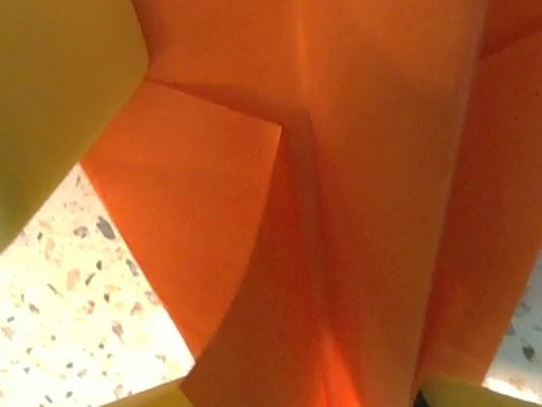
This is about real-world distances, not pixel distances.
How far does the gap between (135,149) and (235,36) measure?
2.3 cm

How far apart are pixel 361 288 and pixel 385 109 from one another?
0.088 feet

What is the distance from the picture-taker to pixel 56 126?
74 mm

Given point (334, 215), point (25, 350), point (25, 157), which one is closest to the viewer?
point (25, 157)

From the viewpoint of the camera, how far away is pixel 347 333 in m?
0.094

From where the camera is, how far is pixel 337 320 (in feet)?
0.314

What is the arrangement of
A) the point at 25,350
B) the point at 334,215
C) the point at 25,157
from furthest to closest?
the point at 25,350, the point at 334,215, the point at 25,157

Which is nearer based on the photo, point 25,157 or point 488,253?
point 25,157

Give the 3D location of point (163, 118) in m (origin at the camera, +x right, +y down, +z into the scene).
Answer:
(-0.016, -0.013, 0.092)

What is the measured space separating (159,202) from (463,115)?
47mm

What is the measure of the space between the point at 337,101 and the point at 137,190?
34 millimetres

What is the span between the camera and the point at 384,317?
0.288ft

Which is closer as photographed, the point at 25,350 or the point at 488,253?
the point at 488,253

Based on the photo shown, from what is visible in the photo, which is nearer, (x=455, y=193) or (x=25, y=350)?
(x=455, y=193)

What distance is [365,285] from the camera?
8.9 centimetres

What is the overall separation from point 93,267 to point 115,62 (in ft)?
0.184

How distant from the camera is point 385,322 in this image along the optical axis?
88 millimetres

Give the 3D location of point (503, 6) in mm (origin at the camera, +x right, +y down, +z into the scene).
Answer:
(33, -27, 82)

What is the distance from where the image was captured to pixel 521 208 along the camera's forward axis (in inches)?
3.57

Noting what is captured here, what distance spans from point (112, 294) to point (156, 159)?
4.5 centimetres

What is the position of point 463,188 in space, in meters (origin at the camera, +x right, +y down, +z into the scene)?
(0.029, -0.002, 0.089)

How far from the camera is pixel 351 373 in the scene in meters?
0.095

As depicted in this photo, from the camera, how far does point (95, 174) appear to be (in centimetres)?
9.6
